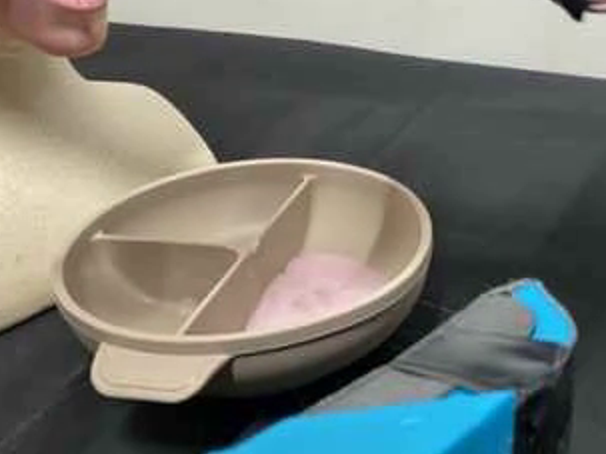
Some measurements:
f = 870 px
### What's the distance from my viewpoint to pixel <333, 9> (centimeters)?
72.4

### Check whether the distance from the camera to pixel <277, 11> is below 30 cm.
No

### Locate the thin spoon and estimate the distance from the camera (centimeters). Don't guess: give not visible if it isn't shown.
not visible

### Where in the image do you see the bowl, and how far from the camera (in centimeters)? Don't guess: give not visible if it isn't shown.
<377, 205>, 44.3 cm

